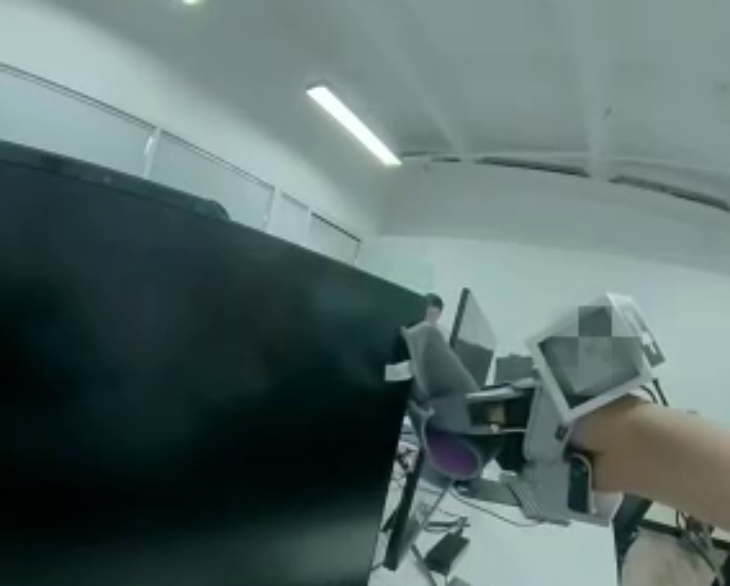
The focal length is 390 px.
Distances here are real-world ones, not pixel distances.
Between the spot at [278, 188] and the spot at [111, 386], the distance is 3.69 meters.
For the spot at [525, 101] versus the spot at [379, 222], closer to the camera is the spot at [525, 101].
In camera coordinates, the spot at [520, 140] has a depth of 3.93 meters.
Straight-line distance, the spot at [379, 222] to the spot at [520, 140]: 1.86 meters.
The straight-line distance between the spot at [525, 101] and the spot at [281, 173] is 2.27 meters.
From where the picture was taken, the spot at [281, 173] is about 3.68 meters away.
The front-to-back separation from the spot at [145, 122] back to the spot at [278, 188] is 1.07 meters.
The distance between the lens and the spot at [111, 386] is 0.18 meters.
